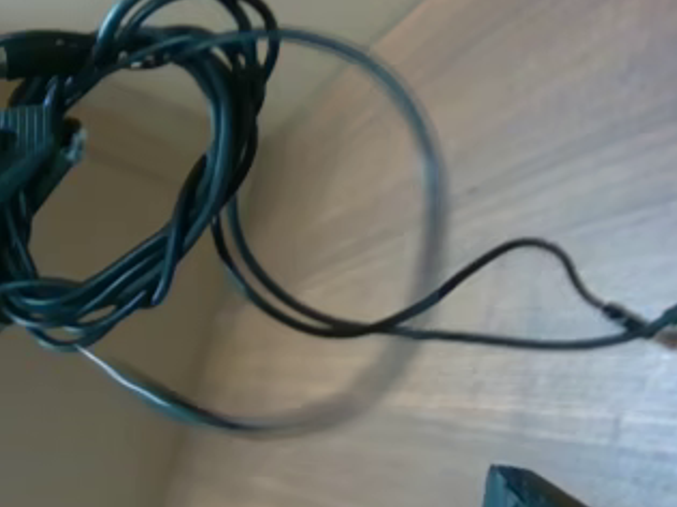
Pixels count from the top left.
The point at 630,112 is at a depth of 15 inches.
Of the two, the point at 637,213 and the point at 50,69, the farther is the point at 637,213.
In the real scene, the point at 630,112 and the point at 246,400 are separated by 20 inches, point to point.
